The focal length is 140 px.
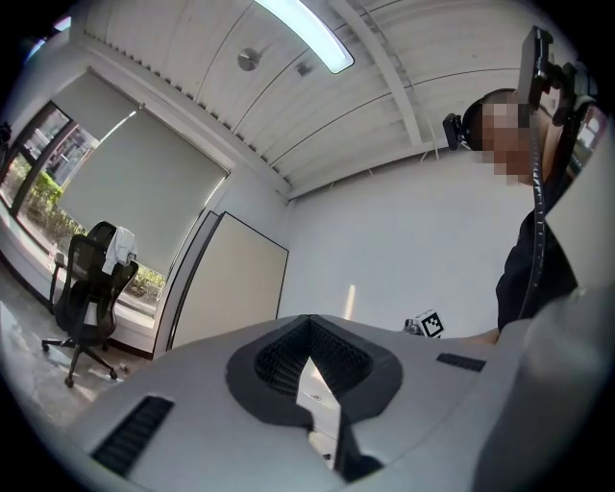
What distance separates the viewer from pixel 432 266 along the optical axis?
788mm

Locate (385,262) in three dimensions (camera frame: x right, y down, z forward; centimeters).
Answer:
(58.6, 12.8, 103.1)

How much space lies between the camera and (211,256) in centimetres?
114.9

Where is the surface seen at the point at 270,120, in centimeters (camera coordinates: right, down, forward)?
(-47.9, -156.0, 143.6)

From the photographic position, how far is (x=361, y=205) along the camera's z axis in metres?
1.47

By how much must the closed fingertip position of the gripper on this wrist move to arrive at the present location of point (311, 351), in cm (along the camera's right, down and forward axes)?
(-0.6, 2.8, -1.2)

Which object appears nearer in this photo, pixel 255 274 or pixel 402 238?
pixel 402 238

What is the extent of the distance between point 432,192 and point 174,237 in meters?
2.73

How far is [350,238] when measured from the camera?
1362mm

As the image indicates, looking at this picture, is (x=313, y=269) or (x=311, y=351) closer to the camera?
(x=311, y=351)

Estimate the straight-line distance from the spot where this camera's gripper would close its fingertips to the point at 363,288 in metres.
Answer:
1.06

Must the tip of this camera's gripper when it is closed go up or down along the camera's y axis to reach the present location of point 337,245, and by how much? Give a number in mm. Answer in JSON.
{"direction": "up", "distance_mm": 59}

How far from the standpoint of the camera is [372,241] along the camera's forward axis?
1193 millimetres

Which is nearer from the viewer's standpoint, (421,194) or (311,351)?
(311,351)

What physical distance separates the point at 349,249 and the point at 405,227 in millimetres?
525

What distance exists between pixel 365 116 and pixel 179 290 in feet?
8.43

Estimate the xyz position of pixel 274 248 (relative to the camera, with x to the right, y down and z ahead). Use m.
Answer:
(-0.425, 0.028, 1.743)

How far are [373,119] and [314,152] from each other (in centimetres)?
84.5

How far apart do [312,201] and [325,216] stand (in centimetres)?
48.3

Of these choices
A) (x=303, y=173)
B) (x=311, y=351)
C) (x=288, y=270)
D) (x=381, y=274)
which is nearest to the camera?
(x=311, y=351)

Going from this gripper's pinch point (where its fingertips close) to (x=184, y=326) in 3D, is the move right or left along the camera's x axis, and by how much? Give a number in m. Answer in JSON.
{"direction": "left", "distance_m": 0.953}

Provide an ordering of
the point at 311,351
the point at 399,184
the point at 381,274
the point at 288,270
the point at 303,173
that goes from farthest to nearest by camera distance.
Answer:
the point at 303,173 → the point at 288,270 → the point at 399,184 → the point at 381,274 → the point at 311,351

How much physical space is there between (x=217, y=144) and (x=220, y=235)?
1.42 metres

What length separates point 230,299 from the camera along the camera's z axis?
116.9 centimetres

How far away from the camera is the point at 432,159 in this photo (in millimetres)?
1088

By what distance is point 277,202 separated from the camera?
7.629ft

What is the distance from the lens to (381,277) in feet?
3.28
